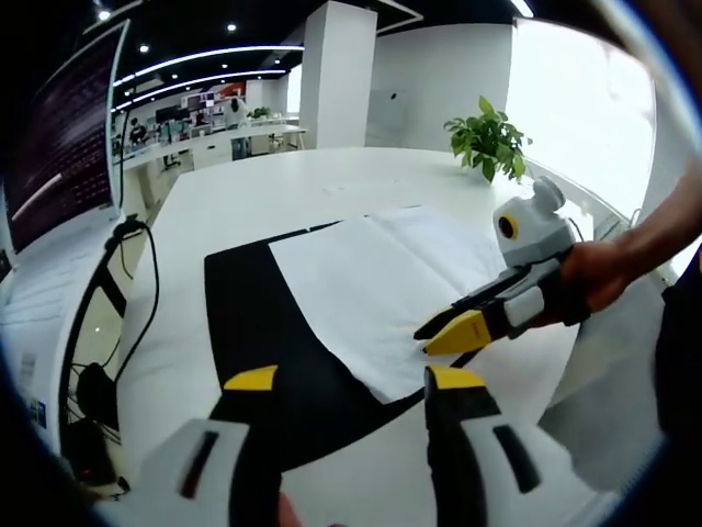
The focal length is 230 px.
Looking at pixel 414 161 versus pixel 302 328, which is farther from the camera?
pixel 414 161

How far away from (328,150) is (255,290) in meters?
0.92

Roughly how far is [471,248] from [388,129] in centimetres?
332.2

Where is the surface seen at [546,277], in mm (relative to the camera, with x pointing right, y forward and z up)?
(152, 135, -10)

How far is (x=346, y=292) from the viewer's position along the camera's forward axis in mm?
281

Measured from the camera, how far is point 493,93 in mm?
1671

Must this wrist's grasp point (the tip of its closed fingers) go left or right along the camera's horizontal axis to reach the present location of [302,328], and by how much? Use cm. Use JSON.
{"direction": "left", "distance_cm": 5.9}

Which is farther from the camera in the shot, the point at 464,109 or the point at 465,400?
the point at 464,109

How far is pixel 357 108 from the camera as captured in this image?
2504 millimetres

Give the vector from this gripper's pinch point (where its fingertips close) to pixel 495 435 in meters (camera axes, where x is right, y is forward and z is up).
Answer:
(0.037, -0.073, 0.010)

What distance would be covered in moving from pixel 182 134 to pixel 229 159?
3.56 meters

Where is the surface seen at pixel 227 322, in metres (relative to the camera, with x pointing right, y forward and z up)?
(-0.144, 0.230, -0.066)

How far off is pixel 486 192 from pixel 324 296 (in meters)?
0.76

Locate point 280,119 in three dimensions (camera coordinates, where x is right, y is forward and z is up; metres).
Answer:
(-1.633, 4.225, 3.211)

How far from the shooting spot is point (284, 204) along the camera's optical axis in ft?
1.57

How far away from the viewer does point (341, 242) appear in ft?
1.20

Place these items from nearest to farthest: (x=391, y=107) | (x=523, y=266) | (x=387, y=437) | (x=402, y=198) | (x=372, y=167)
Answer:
(x=387, y=437), (x=523, y=266), (x=402, y=198), (x=372, y=167), (x=391, y=107)

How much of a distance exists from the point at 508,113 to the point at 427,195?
91.26 inches

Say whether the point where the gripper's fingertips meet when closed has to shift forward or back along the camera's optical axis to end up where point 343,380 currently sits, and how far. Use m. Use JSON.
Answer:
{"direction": "forward", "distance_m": 0.078}

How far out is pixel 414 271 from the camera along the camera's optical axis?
0.32 m

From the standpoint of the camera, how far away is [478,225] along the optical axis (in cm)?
47.9

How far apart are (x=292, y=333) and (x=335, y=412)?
95 millimetres

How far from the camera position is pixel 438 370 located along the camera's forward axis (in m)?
0.10

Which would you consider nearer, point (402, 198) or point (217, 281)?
point (217, 281)

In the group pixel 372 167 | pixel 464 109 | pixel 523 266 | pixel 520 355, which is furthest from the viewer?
pixel 464 109

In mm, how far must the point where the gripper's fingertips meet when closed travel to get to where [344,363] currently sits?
98

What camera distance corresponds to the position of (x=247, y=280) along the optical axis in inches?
11.24
